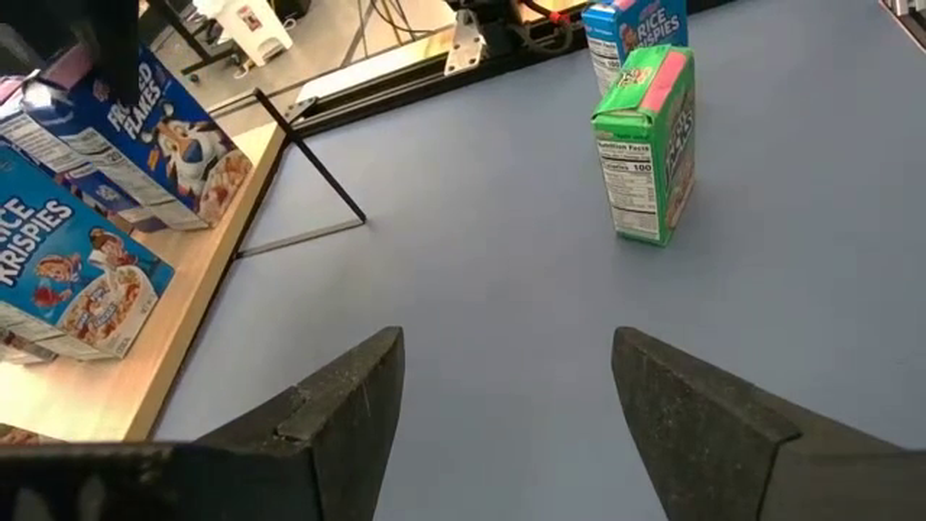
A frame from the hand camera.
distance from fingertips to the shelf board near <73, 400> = 32.5 cm.
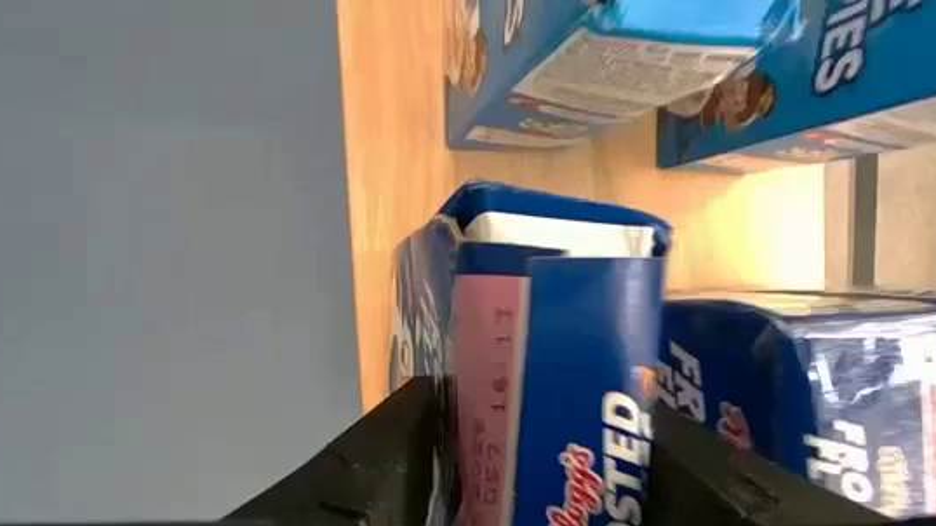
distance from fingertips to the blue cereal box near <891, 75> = 11.2 cm.
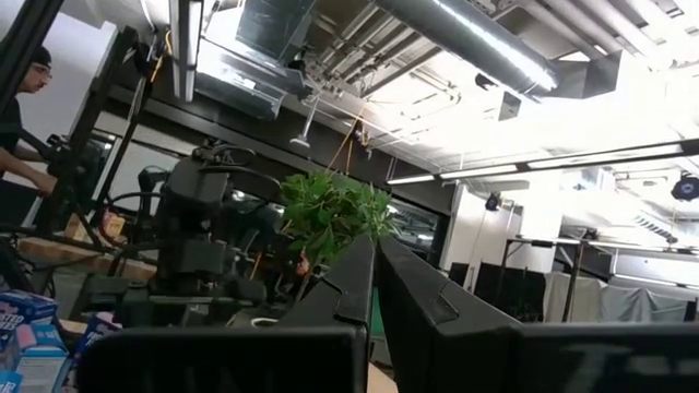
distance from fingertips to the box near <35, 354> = 44.6 cm.
